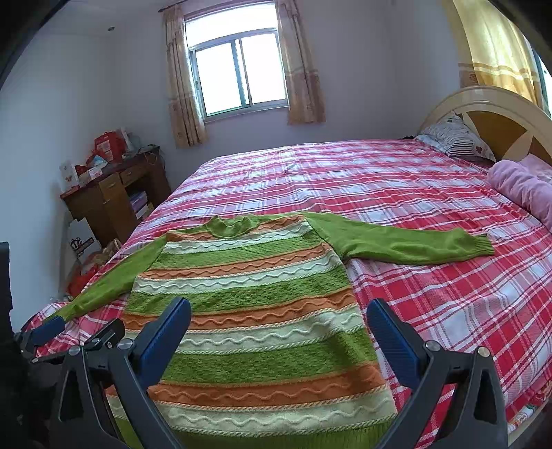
**Checking: how far is the spot at pixel (152, 348) from my camera right now? Measure in mm.**
Approximately 69 millimetres.

**Find the depth of the spot at pixel (181, 165). Measure in mm.**
2127 millimetres from the camera.

**How far are the spot at pixel (396, 258) and the spot at pixel (181, 165) from each other? Measure in mm.**
roughly 2369 millimetres

